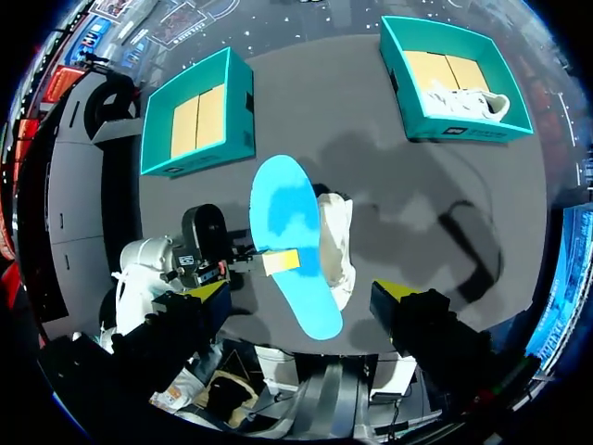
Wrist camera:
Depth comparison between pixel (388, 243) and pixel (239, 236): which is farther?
pixel (239, 236)
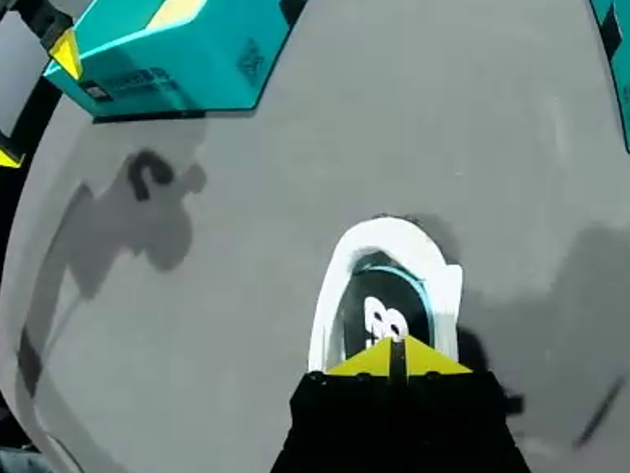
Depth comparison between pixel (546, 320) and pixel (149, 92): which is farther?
pixel (149, 92)
